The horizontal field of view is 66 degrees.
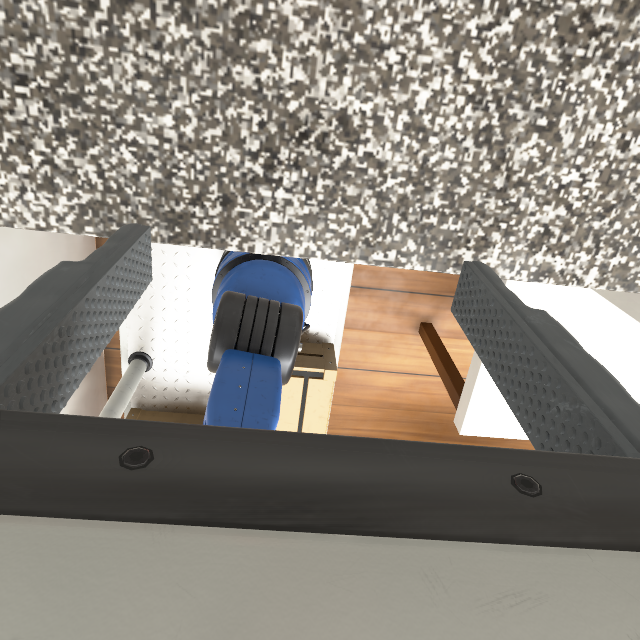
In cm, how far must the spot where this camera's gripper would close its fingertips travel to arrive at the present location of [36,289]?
10.4

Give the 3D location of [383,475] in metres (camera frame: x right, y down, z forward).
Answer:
(0.009, 0.023, 0.073)

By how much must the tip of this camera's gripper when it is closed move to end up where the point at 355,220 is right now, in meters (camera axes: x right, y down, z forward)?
(0.035, -0.062, 0.205)

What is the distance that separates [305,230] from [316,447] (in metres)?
0.350

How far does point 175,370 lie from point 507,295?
1.146m

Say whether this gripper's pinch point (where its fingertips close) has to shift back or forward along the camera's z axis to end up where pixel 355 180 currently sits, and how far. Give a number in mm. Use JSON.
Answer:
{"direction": "forward", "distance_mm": 190}

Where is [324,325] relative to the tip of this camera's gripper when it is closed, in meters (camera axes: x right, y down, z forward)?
(0.016, 0.034, 0.985)

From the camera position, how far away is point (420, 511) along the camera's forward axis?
0.068 metres

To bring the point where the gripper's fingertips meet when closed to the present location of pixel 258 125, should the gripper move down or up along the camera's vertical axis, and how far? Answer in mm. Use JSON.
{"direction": "up", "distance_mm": 128}

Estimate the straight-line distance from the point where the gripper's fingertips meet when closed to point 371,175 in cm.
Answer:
21.7

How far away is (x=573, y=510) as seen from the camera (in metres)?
0.072

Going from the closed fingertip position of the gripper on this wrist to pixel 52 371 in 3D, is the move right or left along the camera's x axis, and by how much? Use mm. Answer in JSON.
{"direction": "left", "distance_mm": 61}

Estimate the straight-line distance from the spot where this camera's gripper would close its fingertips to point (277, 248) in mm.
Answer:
218

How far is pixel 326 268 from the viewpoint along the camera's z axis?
1.128m

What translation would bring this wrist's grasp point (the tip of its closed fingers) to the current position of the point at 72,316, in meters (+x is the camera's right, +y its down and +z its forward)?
(-0.060, 0.020, -0.078)

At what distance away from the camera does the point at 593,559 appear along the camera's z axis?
0.064m

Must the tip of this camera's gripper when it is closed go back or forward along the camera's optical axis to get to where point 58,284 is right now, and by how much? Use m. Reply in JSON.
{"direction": "back", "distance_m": 0.069}

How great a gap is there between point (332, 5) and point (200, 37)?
0.315ft

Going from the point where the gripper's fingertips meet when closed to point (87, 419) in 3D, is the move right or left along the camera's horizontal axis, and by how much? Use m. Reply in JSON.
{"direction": "left", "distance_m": 0.031}

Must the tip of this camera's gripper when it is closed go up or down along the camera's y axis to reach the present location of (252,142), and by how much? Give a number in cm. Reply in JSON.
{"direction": "up", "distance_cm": 11.7}
